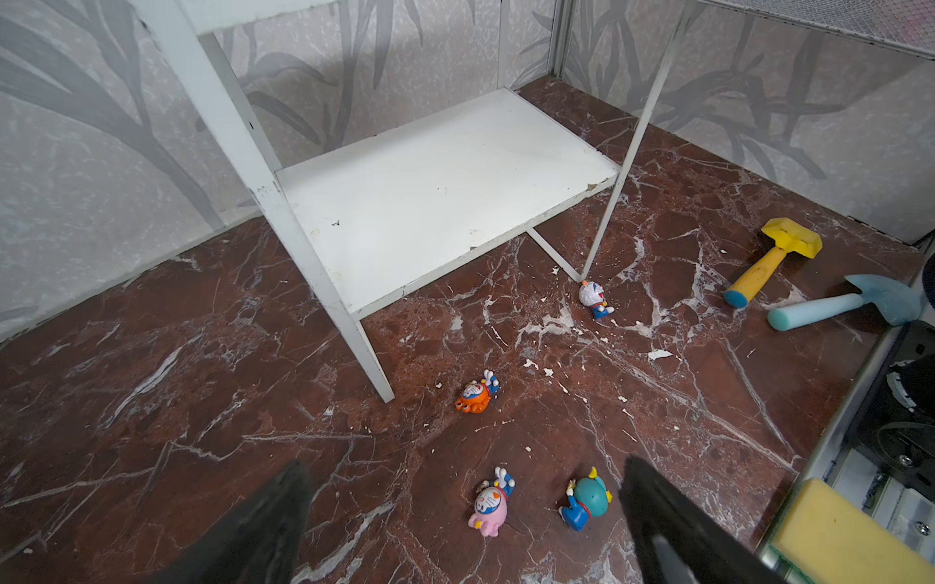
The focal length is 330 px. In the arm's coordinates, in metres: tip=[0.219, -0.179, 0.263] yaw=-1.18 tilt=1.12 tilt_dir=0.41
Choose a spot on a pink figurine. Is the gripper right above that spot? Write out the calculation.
Pink figurine: at (488, 518)
Spot straight below the gripper: (474, 533)
Error right in the picture ~ 0.013 m
Error up in the picture ~ 0.009 m
Picture right, in the arm's axes = (cos(yaw), sin(yaw)) = (cos(-1.18), sin(-1.18)) = (0.381, -0.925)
Picture up, in the arm's axes = (-sin(yaw), cos(yaw)) = (0.925, 0.381)
Move = error right * picture right + error up * picture up = 0.013 * (0.381, -0.925) + 0.009 * (0.925, 0.381) = (0.013, -0.009) m
Goal = tip + move = (0.219, -0.179) + (0.013, -0.009) = (0.232, -0.188) m
Distance to move = sqrt(0.013**2 + (-0.009)**2) = 0.016 m
Lined up (within 0.02 m)? 0.016 < 0.02, so yes
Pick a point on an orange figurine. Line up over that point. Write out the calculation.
Orange figurine: at (472, 402)
Spot straight below the gripper: (474, 533)
Error right in the picture ~ 0.001 m
Error up in the picture ~ 0.103 m
Picture right, in the arm's axes = (cos(yaw), sin(yaw)) = (cos(-1.18), sin(-1.18)) = (0.381, -0.925)
Picture up, in the arm's axes = (-sin(yaw), cos(yaw)) = (0.925, 0.381)
Move = error right * picture right + error up * picture up = 0.001 * (0.381, -0.925) + 0.103 * (0.925, 0.381) = (0.096, 0.038) m
Goal = tip + move = (0.219, -0.179) + (0.096, 0.038) = (0.315, -0.141) m
Distance to move = sqrt(0.096**2 + 0.038**2) = 0.103 m
Lined up before moving (within 0.02 m)? 0.103 >= 0.02, so no
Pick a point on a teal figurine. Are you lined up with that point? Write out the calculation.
Teal figurine: at (589, 495)
Spot straight below the gripper: (474, 533)
Error right in the picture ~ 0.104 m
Error up in the picture ~ 0.023 m
Picture right, in the arm's axes = (cos(yaw), sin(yaw)) = (cos(-1.18), sin(-1.18)) = (0.381, -0.925)
Picture up, in the arm's axes = (-sin(yaw), cos(yaw)) = (0.925, 0.381)
Move = error right * picture right + error up * picture up = 0.104 * (0.381, -0.925) + 0.023 * (0.925, 0.381) = (0.061, -0.087) m
Goal = tip + move = (0.219, -0.179) + (0.061, -0.087) = (0.280, -0.266) m
Distance to move = sqrt(0.061**2 + (-0.087)**2) = 0.106 m
Lined up (within 0.02 m)? 0.106 >= 0.02, so no
